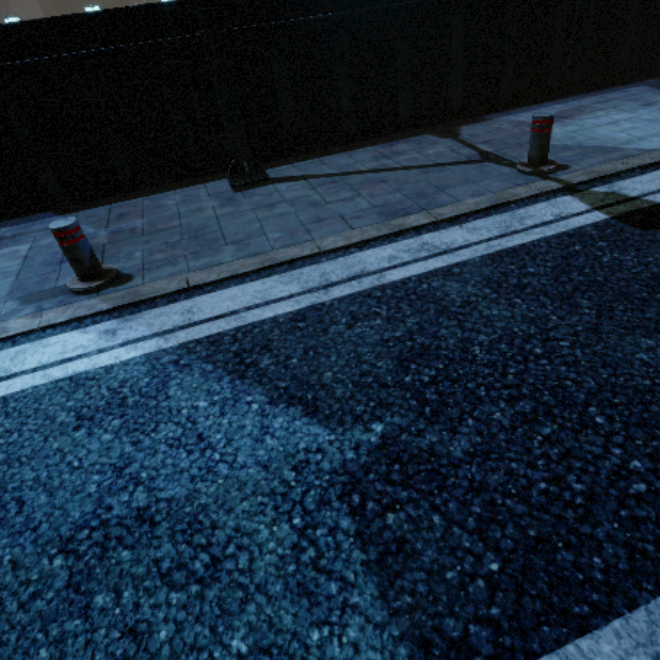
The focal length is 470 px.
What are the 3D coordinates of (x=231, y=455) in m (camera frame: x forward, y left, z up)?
(2.63, 0.54, -0.71)

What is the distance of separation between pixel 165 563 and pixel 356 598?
3.02 feet

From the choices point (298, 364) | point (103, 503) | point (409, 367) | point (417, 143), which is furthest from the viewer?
point (417, 143)

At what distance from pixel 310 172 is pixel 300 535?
17.7 ft

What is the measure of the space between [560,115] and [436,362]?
6.22 metres

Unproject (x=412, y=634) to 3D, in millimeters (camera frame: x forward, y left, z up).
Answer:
(1720, -323, -1191)

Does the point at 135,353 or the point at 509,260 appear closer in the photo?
the point at 135,353

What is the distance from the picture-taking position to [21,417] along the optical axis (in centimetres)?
319

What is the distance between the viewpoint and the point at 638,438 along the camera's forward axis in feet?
7.43

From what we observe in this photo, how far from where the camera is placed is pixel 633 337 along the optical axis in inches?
114

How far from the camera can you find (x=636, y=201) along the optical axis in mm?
4463

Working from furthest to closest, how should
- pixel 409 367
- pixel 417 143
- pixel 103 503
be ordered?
pixel 417 143 > pixel 409 367 > pixel 103 503

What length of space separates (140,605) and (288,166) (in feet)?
19.9

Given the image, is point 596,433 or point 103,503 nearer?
point 596,433

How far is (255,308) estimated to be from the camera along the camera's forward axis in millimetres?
3873

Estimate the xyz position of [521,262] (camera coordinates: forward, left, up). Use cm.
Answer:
(385, -162, 56)

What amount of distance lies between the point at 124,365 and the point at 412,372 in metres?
2.09

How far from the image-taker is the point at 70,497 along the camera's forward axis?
101 inches

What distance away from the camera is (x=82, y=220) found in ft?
20.4

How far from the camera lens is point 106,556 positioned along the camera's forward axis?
2239 mm

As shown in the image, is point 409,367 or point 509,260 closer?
point 409,367

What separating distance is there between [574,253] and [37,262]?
5.40 metres

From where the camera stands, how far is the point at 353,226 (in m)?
4.93
